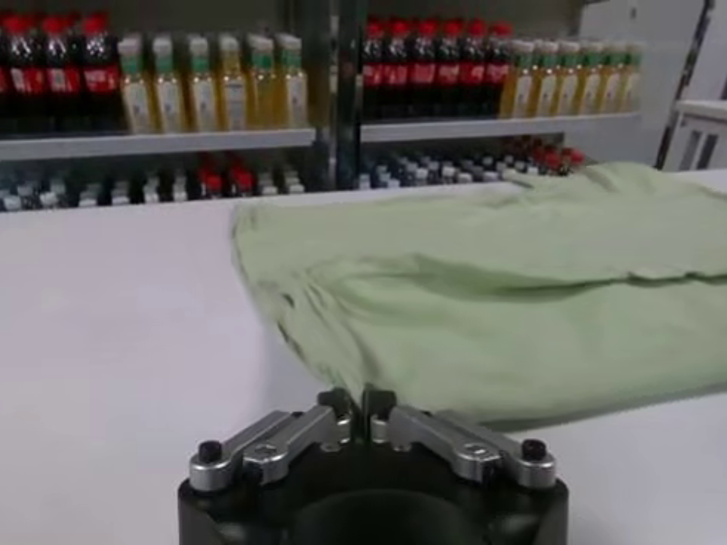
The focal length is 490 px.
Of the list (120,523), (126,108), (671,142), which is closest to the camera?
(120,523)

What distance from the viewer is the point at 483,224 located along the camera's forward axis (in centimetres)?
46.8

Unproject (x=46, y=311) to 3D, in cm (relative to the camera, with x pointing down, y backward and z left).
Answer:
(2.5, -30.1, 20.6)

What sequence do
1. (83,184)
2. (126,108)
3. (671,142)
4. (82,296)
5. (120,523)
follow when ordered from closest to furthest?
(120,523), (82,296), (126,108), (83,184), (671,142)

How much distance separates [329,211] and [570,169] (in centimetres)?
123.1

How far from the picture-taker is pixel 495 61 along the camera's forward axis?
4.258 feet

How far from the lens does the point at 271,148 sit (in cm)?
137.8

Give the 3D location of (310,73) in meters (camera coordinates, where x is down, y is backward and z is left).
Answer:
(-0.472, -1.158, 0.128)

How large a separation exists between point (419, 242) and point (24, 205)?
3.405 feet

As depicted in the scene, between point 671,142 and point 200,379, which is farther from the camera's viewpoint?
point 671,142

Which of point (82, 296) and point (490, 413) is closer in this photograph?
point (490, 413)

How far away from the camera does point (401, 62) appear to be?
122.3cm

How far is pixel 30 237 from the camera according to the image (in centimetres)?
39.0

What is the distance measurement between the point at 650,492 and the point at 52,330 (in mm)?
328

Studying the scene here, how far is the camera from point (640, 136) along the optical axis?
1.516 m

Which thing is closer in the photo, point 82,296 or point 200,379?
point 200,379

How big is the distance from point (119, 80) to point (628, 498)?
3.796 ft

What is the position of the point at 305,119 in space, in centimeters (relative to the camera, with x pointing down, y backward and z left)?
(-37.1, -118.5, 14.2)

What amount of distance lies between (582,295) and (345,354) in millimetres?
186

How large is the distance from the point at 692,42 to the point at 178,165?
1401 mm

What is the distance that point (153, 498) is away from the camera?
0.193 metres

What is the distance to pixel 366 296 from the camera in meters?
0.332

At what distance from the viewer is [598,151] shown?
5.456 feet
